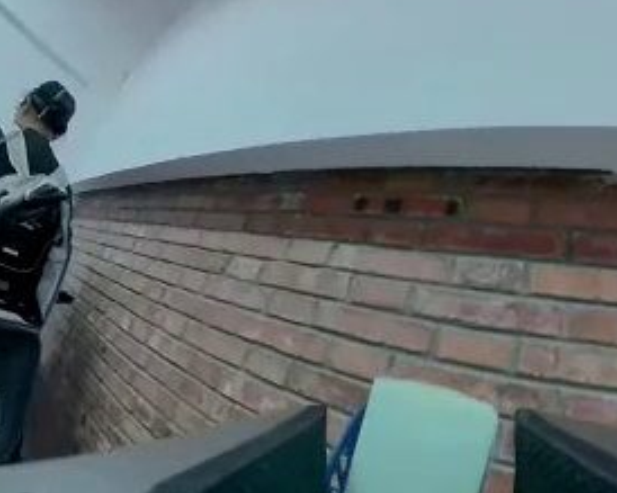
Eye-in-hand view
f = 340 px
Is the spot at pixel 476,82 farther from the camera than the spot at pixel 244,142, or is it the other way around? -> the spot at pixel 244,142
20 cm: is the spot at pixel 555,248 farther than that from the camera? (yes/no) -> yes
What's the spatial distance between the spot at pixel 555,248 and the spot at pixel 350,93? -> around 44.6 cm
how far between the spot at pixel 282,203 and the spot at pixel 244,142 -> around 15.9 cm
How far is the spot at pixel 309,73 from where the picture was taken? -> around 72.4 cm
